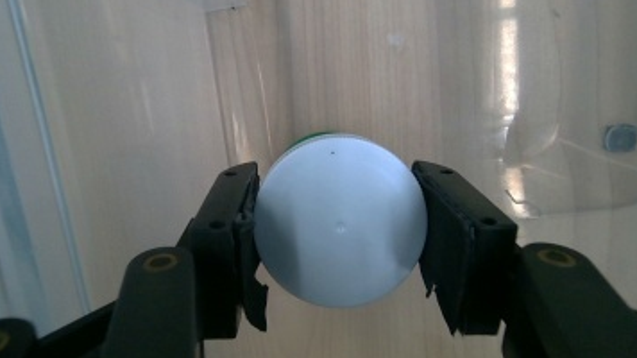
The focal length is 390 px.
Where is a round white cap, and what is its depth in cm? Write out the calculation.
Location: (337, 233)
Edge pixels: (340, 135), (340, 306)
Span in the image = 306 - 135 = 171 px
Real span ≈ 3.9 cm
Depth = focal length * real span / span in the image = 390 * 3.9 / 171 = 8.9 cm
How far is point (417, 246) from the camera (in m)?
0.09
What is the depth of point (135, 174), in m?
0.16
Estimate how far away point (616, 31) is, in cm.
13.4
